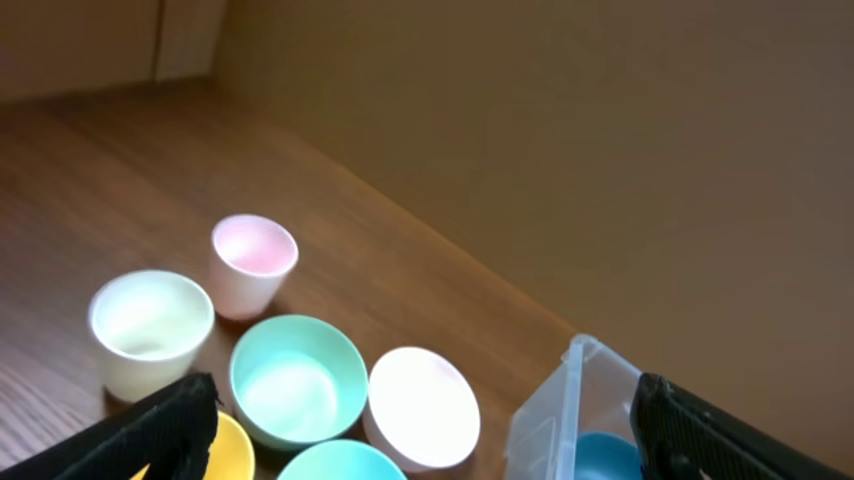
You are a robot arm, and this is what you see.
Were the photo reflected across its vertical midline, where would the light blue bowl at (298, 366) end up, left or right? right
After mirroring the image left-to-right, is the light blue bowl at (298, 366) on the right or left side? right
